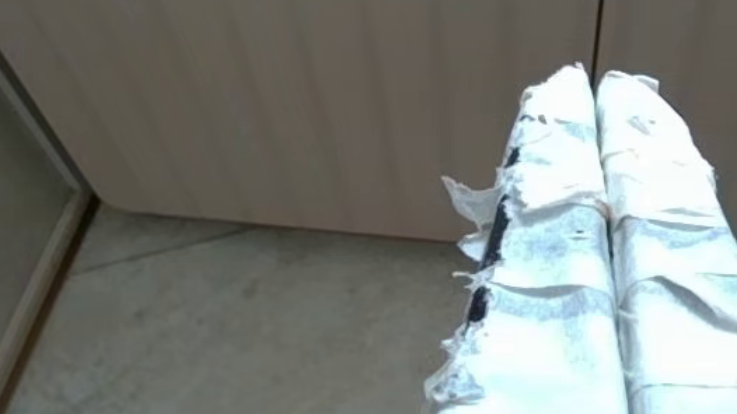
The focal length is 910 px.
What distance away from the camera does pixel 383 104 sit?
2.149 ft

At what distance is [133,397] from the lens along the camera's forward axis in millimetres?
819

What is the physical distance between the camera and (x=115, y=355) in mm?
844

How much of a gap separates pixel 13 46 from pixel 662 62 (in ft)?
1.464

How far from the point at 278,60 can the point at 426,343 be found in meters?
0.303

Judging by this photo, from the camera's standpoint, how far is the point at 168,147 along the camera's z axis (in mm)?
759

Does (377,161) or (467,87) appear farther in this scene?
(377,161)

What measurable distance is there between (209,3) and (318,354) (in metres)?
0.344

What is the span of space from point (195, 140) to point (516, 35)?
29.1cm

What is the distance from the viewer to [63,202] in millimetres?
886

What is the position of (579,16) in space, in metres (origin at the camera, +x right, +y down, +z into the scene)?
(0.127, -0.116, 0.539)

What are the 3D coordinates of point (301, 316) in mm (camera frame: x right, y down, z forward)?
(-56, 97, 841)

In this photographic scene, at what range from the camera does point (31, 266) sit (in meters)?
0.850

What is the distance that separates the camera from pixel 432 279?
84.5 centimetres

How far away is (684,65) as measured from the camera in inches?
21.86

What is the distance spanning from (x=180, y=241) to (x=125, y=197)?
79mm

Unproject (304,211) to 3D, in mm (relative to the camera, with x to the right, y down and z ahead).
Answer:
(-52, 4, 811)

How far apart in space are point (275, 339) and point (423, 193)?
196mm

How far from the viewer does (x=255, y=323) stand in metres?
0.844
